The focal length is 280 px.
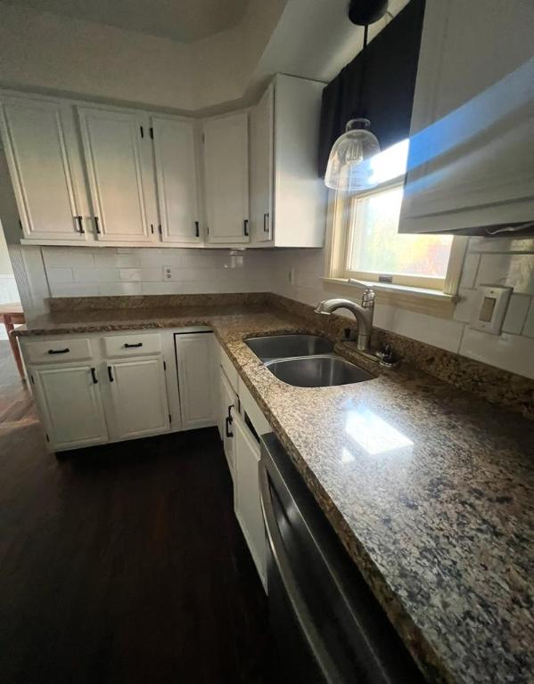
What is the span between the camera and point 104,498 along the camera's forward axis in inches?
60.7

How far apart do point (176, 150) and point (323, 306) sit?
162cm

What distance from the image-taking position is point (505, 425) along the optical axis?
0.69m

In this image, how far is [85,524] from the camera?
4.57 ft

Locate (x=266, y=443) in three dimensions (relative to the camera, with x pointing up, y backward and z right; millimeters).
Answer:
(-275, -748, -2)

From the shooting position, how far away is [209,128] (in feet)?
5.91

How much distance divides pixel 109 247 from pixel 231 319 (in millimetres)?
1040

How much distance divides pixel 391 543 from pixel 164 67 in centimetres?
246

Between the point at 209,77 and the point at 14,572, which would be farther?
the point at 209,77

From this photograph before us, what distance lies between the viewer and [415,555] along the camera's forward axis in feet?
1.23

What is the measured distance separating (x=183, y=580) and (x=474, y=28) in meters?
1.85

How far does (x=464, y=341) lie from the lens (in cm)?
87

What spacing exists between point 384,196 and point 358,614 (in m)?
1.50

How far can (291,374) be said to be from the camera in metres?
1.21

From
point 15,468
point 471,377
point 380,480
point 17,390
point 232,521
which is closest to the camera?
point 380,480

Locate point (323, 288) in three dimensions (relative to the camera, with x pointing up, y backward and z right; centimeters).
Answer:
(32, -165, 34)

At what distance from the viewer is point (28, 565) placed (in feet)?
3.95

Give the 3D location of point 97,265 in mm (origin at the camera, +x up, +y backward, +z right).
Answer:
(564, -2035, -1253)

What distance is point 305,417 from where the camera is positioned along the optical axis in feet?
2.33

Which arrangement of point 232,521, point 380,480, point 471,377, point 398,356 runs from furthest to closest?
point 232,521, point 398,356, point 471,377, point 380,480

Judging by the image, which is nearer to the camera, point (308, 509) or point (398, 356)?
point (308, 509)

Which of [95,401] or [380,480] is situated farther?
[95,401]

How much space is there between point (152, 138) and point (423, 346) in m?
2.02
